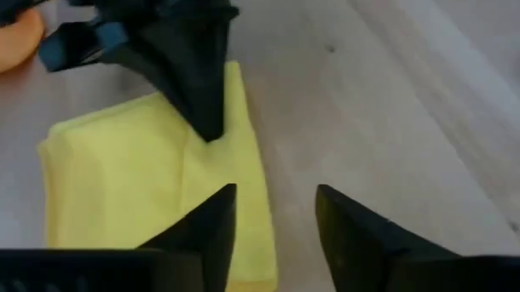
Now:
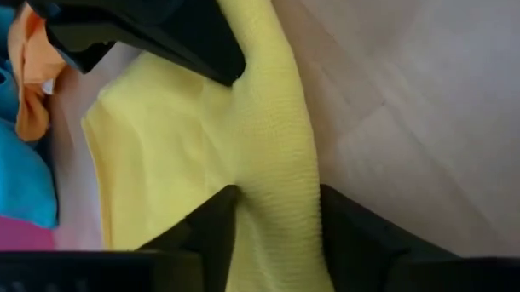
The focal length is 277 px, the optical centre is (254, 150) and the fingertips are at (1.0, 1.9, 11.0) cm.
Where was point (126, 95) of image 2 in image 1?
[103, 133]
